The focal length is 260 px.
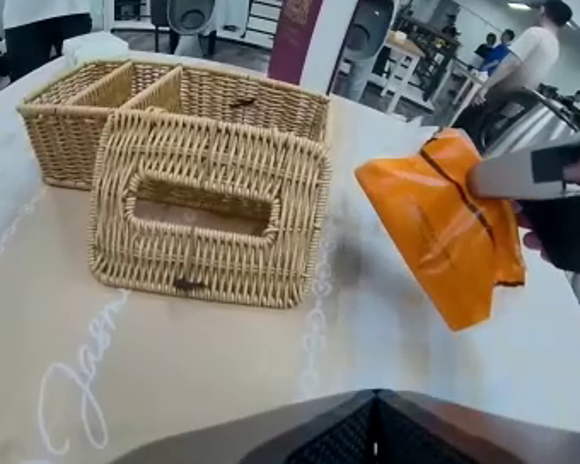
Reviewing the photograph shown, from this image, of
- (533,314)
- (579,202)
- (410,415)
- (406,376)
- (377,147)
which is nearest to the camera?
(410,415)

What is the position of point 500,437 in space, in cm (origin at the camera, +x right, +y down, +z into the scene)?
(5.5, 5.9, 4.2)

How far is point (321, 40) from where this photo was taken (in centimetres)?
30.3

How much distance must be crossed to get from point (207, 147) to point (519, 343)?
1.211 feet

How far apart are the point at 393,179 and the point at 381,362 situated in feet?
0.473

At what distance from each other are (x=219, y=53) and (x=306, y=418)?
139.06 inches

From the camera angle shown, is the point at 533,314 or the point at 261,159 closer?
the point at 261,159

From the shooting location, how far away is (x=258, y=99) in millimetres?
295

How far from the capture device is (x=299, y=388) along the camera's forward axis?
16.4 cm

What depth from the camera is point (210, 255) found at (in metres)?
0.197

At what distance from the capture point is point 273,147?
19.4 cm

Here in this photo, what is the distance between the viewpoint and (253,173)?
0.635 feet

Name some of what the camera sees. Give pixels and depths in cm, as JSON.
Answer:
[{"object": "holder", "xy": [210, 207], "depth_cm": 26.0}, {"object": "pack", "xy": [447, 229], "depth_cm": 15.6}]

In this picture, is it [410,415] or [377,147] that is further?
[377,147]

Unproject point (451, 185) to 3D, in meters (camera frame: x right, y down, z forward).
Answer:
(0.110, -0.037, 0.157)

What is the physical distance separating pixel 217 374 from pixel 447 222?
192mm

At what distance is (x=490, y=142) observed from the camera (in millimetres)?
417

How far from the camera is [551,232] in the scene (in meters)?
0.114
